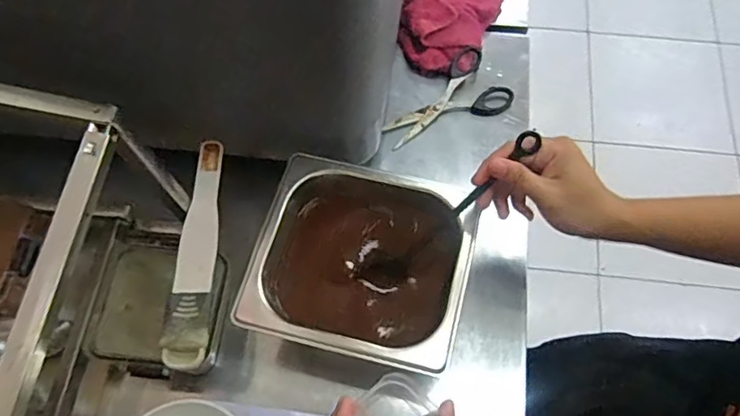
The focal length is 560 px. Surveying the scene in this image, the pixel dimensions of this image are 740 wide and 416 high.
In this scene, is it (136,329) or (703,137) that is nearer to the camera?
(136,329)

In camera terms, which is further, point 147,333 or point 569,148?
point 147,333

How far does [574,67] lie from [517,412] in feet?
4.691

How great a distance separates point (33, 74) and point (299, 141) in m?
0.237

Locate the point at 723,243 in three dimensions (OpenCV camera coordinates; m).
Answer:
(0.268, 0.027, 0.415)

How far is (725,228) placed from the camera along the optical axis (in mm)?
413

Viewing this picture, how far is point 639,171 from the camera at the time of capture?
1575 mm

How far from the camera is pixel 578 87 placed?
5.603ft

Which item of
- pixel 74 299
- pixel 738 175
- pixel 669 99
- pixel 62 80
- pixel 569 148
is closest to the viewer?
pixel 569 148

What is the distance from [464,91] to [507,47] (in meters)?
0.080

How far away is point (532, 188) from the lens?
1.382 feet

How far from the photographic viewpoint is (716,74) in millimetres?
1649

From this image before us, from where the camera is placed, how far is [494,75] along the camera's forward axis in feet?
2.129

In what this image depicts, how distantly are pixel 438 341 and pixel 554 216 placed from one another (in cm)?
13.3

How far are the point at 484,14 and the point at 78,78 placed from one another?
0.442 meters

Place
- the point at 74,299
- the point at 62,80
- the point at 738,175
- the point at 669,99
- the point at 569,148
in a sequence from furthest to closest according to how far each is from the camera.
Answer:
1. the point at 669,99
2. the point at 738,175
3. the point at 74,299
4. the point at 62,80
5. the point at 569,148

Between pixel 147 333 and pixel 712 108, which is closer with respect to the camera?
pixel 147 333

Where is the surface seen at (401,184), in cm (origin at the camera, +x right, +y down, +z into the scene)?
(2.8, -2.0, 49.0)

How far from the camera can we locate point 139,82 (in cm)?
51.6

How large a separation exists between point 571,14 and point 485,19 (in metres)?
1.169

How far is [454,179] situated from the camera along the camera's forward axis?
60.8 cm

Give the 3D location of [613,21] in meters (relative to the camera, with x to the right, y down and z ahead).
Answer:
(0.735, -0.564, 1.670)

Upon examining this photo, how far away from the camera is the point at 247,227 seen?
2.016 ft
